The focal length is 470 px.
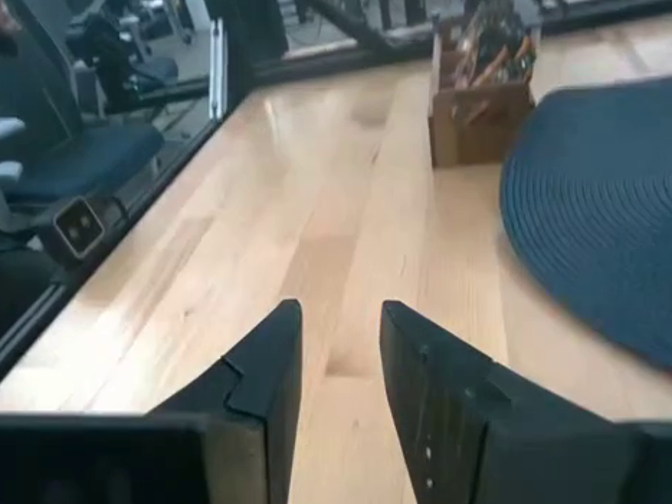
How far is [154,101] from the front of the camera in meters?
0.78

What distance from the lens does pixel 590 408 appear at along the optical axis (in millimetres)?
220

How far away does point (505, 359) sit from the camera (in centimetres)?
24.9

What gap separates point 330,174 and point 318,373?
23.6cm

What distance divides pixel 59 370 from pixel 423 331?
0.30 meters

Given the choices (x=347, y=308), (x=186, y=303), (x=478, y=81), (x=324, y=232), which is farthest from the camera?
(x=478, y=81)

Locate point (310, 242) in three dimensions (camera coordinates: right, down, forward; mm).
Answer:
(-21, -7, 365)

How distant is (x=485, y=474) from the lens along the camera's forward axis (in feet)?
0.20

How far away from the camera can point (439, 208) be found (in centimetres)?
37.0

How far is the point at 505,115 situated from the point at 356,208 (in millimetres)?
137

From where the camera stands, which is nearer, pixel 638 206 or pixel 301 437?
pixel 301 437

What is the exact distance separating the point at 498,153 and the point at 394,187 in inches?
3.49

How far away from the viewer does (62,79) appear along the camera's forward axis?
1.75 meters

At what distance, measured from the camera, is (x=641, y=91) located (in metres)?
0.43

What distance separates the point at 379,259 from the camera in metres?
0.33

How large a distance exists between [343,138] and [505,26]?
0.19 meters

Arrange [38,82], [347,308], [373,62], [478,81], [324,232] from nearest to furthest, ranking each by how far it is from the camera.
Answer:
[347,308] → [324,232] → [478,81] → [373,62] → [38,82]

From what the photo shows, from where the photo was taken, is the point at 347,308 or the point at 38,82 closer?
the point at 347,308

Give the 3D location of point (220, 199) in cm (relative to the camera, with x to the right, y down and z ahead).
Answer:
(-11.4, -5.2, 45.4)

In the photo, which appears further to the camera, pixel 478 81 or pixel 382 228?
pixel 478 81

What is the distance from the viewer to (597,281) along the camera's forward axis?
0.27 meters

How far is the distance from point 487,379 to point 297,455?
176mm

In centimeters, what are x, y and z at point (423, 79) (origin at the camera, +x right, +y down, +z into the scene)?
(11.0, -21.8, 60.5)
